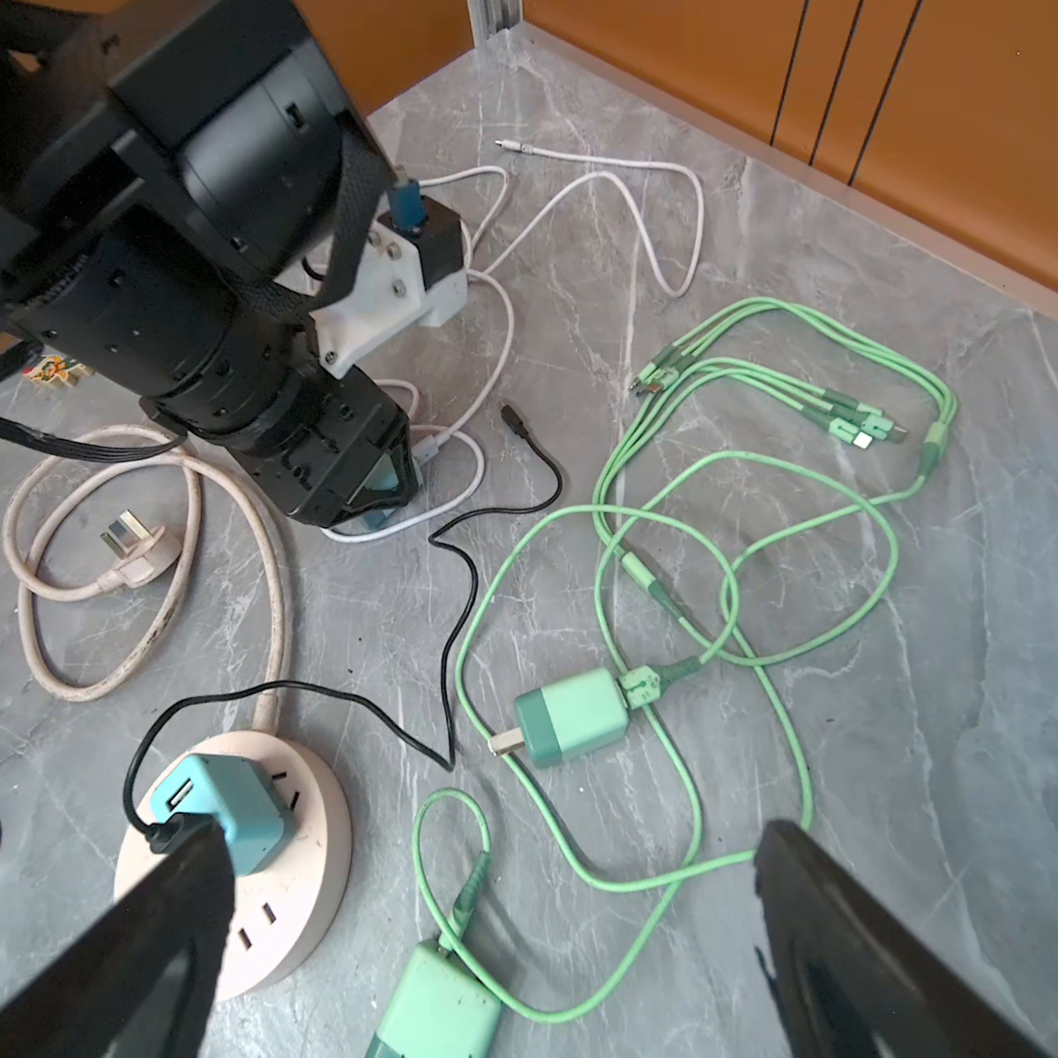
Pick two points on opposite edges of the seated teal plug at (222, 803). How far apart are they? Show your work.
Real size ~ 5.3 cm
Endpoints: (173, 769), (283, 845)
Apparent size = sqrt((283 - 173)**2 + (845 - 769)**2) = 134 px
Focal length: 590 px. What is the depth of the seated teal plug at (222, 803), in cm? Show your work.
Distance from the camera = focal length * real size / apparent size = 590 * 5.3 / 134 = 23.3 cm
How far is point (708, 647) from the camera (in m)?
0.291
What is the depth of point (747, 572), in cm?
31.3
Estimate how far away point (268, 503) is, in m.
0.381
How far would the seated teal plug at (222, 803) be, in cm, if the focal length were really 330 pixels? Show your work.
Distance from the camera = focal length * real size / apparent size = 330 * 5.3 / 134 = 13.1 cm
